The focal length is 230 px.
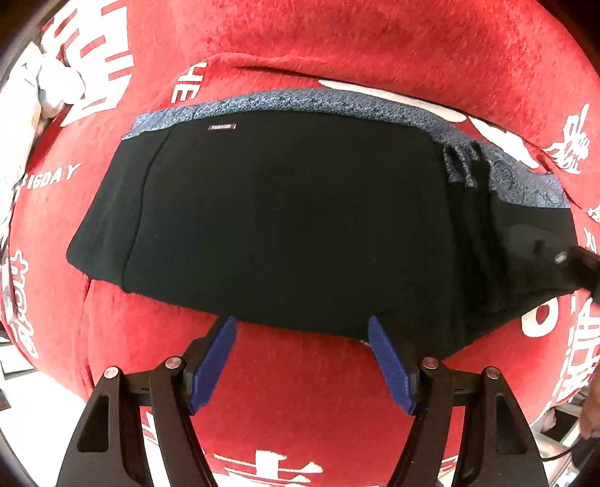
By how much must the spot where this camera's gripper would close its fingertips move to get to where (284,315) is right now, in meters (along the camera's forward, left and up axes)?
(0.006, 0.011, -0.003)

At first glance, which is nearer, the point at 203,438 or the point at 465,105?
the point at 203,438

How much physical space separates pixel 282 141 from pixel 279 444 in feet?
0.75

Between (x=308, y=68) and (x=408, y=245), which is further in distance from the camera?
(x=308, y=68)

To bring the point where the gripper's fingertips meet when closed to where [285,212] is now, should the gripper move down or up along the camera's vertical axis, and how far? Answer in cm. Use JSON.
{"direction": "up", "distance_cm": 6.2}

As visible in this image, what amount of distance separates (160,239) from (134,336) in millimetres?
89

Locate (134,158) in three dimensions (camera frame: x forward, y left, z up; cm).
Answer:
(16.2, 15.9, 9.0)

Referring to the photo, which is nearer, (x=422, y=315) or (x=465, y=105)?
(x=422, y=315)

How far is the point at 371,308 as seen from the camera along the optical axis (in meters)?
0.14

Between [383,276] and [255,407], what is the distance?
0.13 metres

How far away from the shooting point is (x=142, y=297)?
0.16 metres

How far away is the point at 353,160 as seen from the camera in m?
0.15

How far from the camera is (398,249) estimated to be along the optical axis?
0.14m

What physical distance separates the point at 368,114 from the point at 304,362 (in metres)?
0.19

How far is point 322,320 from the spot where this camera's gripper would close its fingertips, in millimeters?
15

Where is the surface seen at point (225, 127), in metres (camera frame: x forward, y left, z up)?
(0.157, 0.061, 0.101)

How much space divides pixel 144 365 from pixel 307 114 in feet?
0.79

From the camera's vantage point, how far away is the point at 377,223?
14.8 cm

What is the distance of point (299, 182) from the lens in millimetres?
152

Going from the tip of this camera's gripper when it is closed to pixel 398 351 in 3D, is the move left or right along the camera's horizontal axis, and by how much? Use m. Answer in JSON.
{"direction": "right", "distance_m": 0.037}

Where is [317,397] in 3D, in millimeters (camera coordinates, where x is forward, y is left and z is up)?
(137, -10, -98)

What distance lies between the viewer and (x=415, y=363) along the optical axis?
69mm

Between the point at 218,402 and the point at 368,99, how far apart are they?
0.866ft

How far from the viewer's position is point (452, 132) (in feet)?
0.53

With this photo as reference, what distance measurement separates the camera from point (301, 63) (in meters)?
0.20
